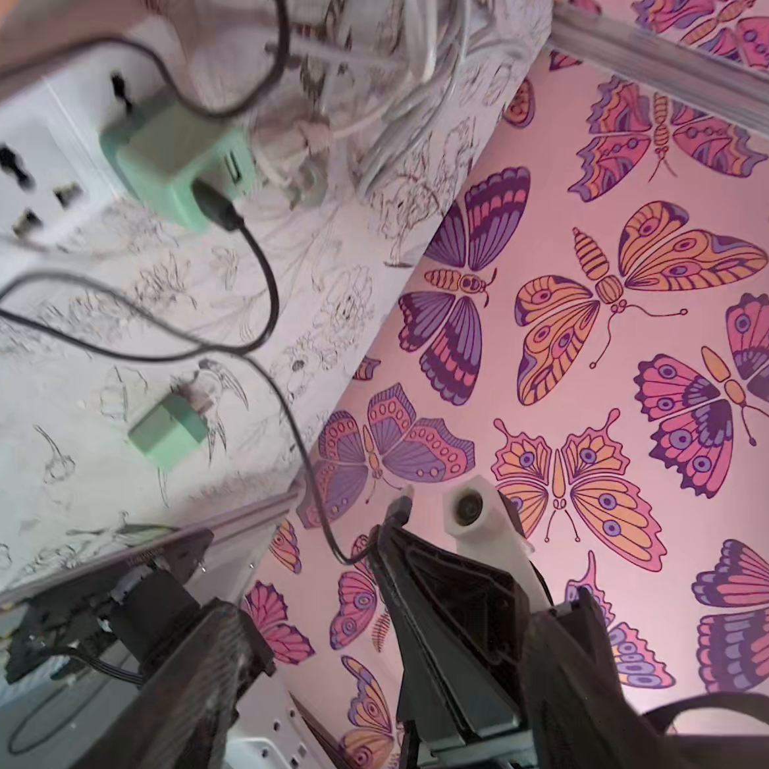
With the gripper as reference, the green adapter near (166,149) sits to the left.
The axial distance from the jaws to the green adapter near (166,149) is 0.130 m.
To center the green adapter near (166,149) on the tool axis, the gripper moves 0.084 m to the left and 0.087 m up.
